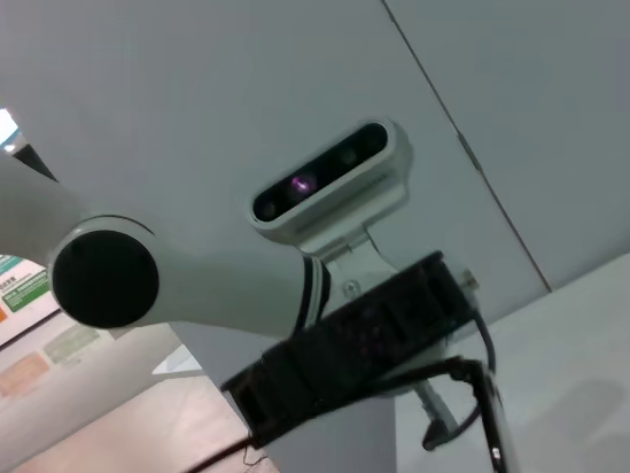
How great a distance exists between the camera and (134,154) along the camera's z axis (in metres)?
0.717

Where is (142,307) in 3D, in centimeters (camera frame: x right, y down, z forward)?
(-10.4, 4.3, 42.6)

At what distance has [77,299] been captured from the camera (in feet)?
1.379

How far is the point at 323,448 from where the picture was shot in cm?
81.2

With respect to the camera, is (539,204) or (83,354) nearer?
(539,204)

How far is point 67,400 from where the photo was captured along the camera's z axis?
13.137 feet

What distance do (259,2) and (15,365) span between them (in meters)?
4.354

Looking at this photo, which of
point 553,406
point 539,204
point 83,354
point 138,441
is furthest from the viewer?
point 83,354

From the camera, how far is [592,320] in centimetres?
66.6

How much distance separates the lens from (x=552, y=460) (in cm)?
53.2

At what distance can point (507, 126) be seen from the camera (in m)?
0.701

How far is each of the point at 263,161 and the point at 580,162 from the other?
328 millimetres

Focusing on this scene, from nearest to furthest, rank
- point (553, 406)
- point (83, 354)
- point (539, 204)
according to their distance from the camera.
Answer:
1. point (553, 406)
2. point (539, 204)
3. point (83, 354)

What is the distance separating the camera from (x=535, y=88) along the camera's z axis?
2.260 feet

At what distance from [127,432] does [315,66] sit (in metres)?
3.035

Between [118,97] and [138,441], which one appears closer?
[118,97]

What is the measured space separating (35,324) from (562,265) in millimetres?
4241

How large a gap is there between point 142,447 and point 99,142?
2647 millimetres

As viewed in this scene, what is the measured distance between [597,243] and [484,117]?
0.631 ft

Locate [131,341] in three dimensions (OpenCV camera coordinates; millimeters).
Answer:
(-1111, 637, 4280)

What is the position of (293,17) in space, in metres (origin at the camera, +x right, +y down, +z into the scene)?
(-0.021, -0.209, 0.669)

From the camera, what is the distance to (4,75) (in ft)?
2.283

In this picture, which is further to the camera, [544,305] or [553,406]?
[544,305]
